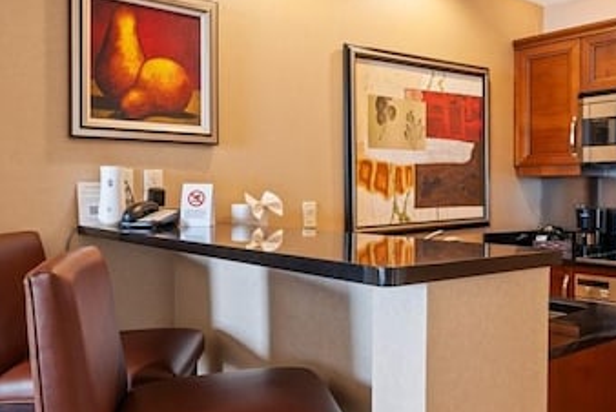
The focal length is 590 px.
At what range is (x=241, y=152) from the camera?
2629mm

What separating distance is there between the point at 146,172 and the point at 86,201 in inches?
10.0

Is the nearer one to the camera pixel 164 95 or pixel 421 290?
pixel 421 290

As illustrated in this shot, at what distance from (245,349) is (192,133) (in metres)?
0.94

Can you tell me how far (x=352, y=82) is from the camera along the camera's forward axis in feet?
9.66

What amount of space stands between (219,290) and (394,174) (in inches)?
54.4

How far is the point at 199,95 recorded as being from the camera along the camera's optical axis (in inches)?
97.1

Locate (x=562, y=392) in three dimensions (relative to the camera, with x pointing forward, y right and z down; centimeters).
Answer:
(144, 61, 45)

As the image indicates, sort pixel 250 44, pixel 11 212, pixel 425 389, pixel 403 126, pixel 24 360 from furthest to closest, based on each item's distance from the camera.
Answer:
pixel 403 126, pixel 250 44, pixel 11 212, pixel 24 360, pixel 425 389

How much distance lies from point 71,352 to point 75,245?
4.17 ft

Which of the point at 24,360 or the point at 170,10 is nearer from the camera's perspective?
the point at 24,360

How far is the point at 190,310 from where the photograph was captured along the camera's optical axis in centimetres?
234

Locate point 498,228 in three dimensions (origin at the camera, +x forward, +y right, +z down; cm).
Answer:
(378, 122, 14)

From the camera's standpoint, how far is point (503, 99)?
381 cm

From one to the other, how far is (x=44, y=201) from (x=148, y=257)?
45 cm

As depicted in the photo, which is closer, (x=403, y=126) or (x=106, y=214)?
(x=106, y=214)

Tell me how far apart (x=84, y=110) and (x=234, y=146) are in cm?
66

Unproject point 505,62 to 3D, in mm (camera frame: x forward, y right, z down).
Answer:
(3810, 1290, -935)

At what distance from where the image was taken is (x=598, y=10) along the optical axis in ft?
12.5

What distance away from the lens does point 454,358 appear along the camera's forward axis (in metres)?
1.15

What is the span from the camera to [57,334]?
1.01m

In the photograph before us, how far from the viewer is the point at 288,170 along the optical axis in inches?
109

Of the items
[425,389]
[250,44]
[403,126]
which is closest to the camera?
[425,389]
